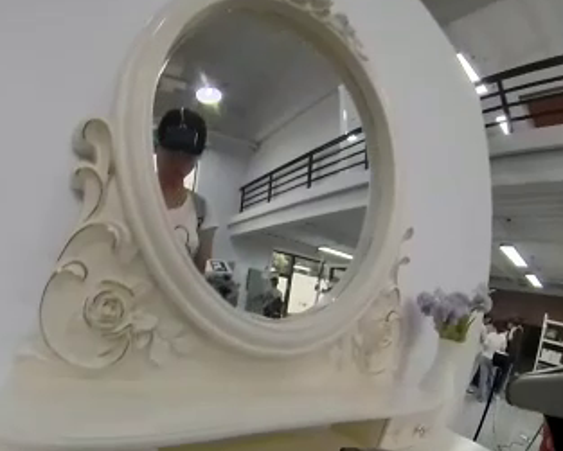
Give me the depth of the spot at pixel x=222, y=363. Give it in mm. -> I'd estimate 343 millimetres.
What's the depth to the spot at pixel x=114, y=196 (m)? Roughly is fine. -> Its depth is about 0.29 metres.
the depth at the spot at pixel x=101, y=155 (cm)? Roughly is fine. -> It's 29 centimetres away.
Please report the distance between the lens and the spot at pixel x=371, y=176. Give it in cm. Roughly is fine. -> It's roughly 62 centimetres from the lens.
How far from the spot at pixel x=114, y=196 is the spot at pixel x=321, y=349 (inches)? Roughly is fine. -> Close to 16 inches.
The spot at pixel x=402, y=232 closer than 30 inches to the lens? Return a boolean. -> True
